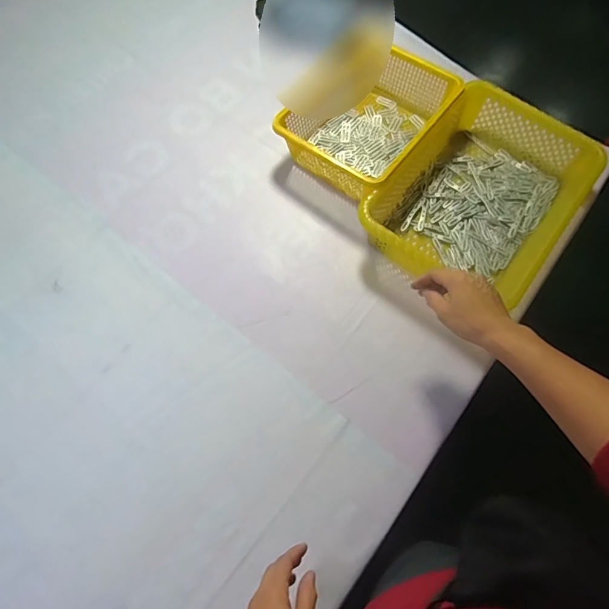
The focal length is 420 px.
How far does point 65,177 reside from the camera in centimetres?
72.6

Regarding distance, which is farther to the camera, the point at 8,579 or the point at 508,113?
the point at 508,113

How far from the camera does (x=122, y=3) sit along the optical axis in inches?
35.17

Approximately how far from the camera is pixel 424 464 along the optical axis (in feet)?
1.84

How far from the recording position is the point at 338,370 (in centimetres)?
62.3

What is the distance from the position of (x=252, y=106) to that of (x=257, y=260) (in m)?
0.32

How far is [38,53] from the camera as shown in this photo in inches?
32.73

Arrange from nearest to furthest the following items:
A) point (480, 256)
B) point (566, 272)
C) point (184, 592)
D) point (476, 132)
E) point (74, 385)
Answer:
point (184, 592) < point (74, 385) < point (480, 256) < point (476, 132) < point (566, 272)

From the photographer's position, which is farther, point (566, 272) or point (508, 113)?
point (566, 272)

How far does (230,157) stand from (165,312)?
0.31 m

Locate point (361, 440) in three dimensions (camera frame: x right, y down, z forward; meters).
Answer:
(0.078, 0.187, 0.581)

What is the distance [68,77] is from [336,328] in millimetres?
718

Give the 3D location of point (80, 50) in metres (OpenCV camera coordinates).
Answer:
(-0.449, -0.509, 0.846)

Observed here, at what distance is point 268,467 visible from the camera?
1.896ft

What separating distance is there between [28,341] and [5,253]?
166 millimetres

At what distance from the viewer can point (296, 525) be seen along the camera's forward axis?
21.63 inches

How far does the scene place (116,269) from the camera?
2.212 feet

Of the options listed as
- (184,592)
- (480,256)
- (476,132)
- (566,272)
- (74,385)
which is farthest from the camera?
(566,272)

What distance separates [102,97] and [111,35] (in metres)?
0.17

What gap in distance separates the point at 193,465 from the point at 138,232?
380 mm

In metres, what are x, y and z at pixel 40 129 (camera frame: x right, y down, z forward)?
(-0.480, -0.319, 0.768)

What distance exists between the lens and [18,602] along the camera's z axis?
1.666 ft
